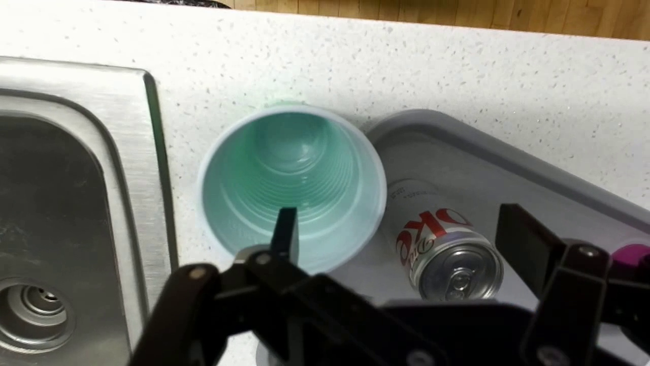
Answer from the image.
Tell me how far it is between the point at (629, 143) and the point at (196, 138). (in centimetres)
36.4cm
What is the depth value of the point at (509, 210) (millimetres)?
150mm
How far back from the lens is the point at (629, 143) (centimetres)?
32.5cm
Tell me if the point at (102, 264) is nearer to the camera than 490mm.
Yes
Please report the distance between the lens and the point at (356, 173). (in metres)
0.219m
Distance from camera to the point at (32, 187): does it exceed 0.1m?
Yes
